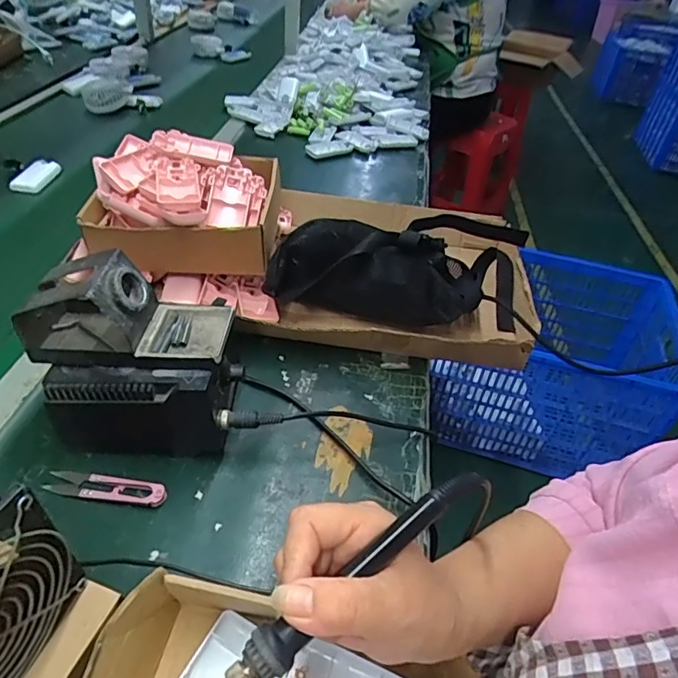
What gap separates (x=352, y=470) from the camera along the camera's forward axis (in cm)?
48.1

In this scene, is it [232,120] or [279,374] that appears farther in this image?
[232,120]

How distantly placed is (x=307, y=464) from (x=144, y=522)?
0.15 metres

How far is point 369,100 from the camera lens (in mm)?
1216

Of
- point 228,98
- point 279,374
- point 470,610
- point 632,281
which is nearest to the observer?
point 470,610

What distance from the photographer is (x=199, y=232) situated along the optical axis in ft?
1.89

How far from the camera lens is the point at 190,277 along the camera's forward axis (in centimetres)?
63.1

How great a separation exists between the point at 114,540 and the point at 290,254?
337 millimetres

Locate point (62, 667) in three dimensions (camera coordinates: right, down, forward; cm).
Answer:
(-16.2, 19.3, 30.2)

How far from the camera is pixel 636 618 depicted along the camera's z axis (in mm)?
247

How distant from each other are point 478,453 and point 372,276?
38.23 inches

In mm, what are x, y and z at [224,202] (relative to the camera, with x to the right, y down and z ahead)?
(-136, -161, 608)

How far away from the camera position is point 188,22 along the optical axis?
1.95 m

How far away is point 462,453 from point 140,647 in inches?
46.24

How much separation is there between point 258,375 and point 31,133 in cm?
93.7

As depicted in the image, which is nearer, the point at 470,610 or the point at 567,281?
the point at 470,610

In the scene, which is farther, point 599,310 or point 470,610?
point 599,310

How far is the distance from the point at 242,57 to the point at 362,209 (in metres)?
1.19

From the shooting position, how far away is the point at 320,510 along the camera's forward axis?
0.864 feet

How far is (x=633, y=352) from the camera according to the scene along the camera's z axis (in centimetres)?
145.2

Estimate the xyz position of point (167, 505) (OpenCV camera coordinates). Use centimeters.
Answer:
(-14.7, 14.2, 43.8)

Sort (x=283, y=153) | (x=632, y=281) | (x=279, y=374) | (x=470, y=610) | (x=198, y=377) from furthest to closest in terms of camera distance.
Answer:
(x=632, y=281) > (x=283, y=153) > (x=279, y=374) > (x=198, y=377) > (x=470, y=610)

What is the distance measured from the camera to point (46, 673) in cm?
30.0
